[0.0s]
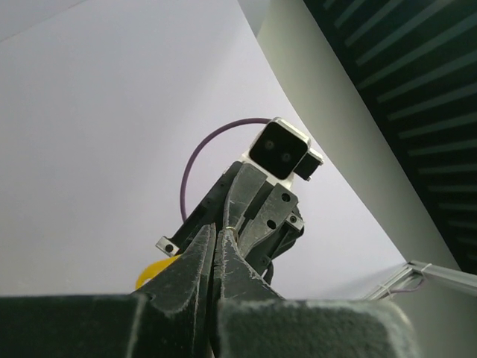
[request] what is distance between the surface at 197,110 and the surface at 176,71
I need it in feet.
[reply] 0.4
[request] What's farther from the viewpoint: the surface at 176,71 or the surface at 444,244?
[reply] surface at 444,244
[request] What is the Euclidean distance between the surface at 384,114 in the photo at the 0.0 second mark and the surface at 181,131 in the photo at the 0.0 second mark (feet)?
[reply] 6.6
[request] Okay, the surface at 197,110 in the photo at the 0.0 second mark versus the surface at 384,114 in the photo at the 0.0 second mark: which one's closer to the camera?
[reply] surface at 197,110 in the photo at the 0.0 second mark
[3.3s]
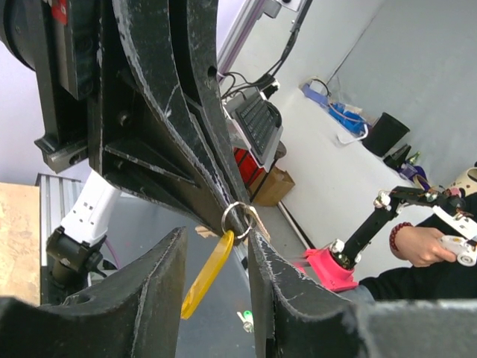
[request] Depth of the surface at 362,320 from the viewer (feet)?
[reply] 0.1
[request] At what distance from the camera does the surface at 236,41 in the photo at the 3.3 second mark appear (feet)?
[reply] 2.4
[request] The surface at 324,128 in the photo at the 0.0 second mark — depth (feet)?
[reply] 7.8
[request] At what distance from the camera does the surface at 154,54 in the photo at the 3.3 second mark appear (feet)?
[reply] 0.4
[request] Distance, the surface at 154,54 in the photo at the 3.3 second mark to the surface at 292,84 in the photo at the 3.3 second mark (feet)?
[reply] 10.2
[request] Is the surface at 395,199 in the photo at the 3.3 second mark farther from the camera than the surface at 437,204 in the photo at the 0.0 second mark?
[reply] No
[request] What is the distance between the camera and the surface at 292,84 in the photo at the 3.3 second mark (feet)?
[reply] 10.0
